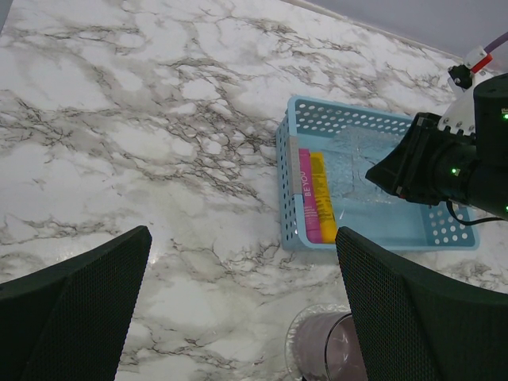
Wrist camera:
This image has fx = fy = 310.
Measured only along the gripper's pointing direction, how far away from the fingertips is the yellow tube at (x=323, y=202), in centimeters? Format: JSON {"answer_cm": 19.9}
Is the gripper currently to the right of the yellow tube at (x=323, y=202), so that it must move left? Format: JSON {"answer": false}
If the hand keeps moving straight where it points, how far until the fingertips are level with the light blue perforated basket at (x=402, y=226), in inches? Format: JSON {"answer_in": 8.3}
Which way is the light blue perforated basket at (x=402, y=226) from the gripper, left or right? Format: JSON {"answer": "right"}
